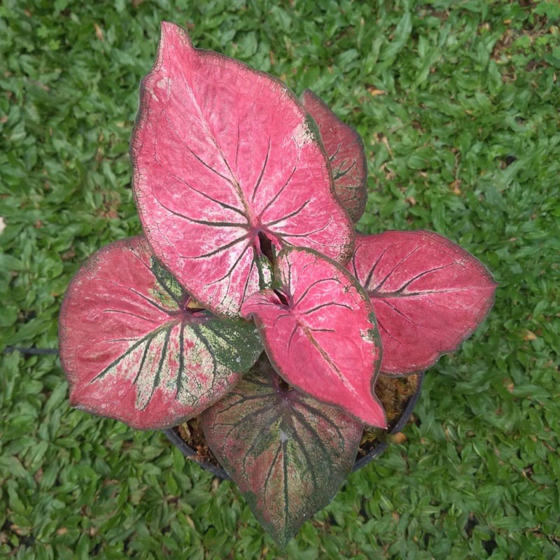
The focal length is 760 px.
(1) Depth of the surface at (x=434, y=313) from the viewer? Report lengths in cm. Leave out the unit.
Solution: 41.8
(2) Tell me which of the small new leaf seen at (x=321, y=333) and the variegated leaf seen at (x=146, y=342) sits nearer to the lens.
Solution: small new leaf
(3) Is the pink caladium leaf seen at (x=227, y=174) nearer than 84 centimeters to the camera or not?
Solution: yes
